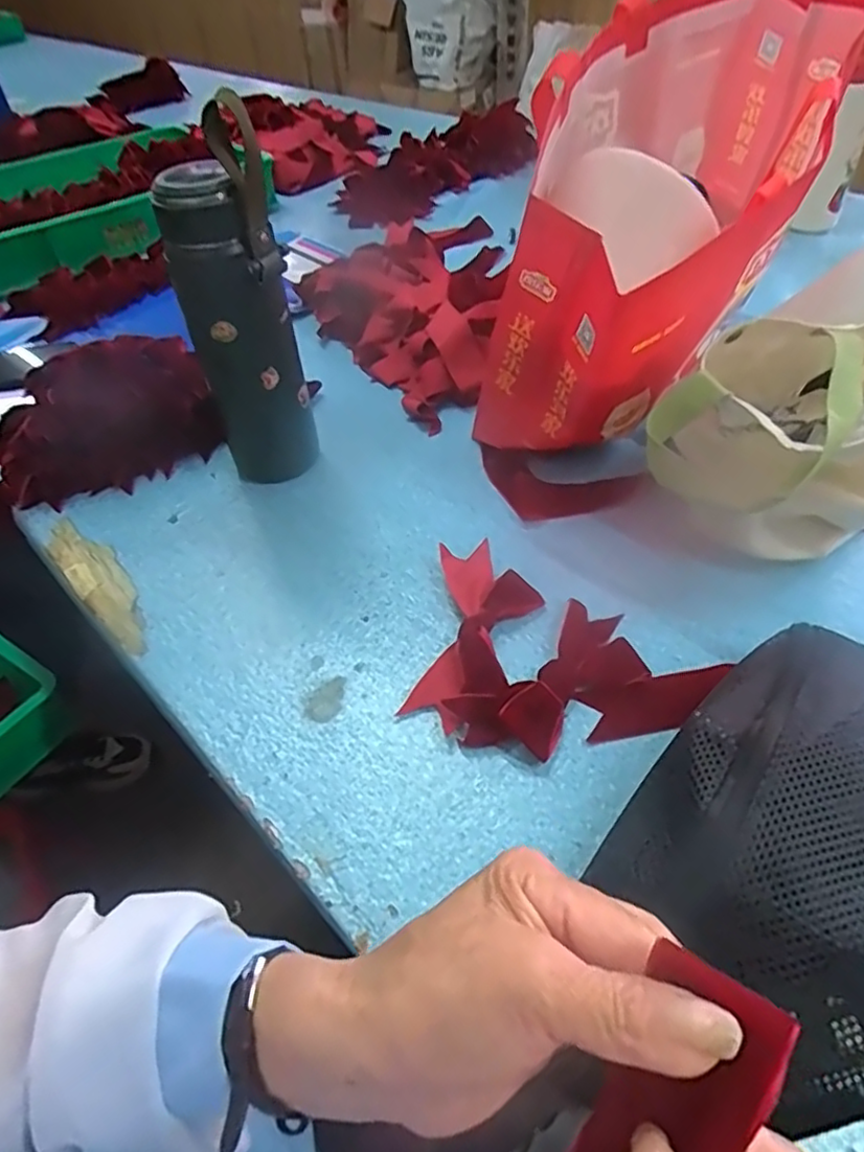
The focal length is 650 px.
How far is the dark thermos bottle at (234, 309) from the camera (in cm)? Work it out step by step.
Endpoints: (217, 91), (296, 478)
Physical span ≈ 32.6 cm
Span in the image = sqrt((296 - 217)^2 + (478 - 91)^2) = 395 px
Distance = focal length * physical span / span in the image = 650 * 32.6 / 395 = 53.6 cm
